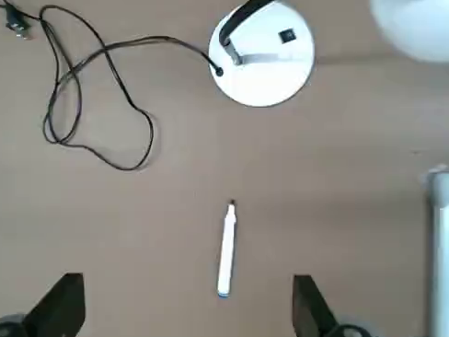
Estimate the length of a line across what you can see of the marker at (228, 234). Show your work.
True size ≈ 13.6 cm
Opposite edges: (222, 296), (232, 200)
Apparent size = √((232 − 222)² + (296 − 200)²) = 97 px
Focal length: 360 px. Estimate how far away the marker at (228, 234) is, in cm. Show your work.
Depth = focal length × true size ÷ apparent size = 360 × 13.6 ÷ 97 = 50.5 cm
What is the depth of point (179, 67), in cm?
49.9
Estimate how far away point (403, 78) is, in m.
0.467
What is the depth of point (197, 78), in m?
0.497
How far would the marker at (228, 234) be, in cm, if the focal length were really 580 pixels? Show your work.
Depth = focal length × true size ÷ apparent size = 580 × 13.6 ÷ 97 = 81.3 cm
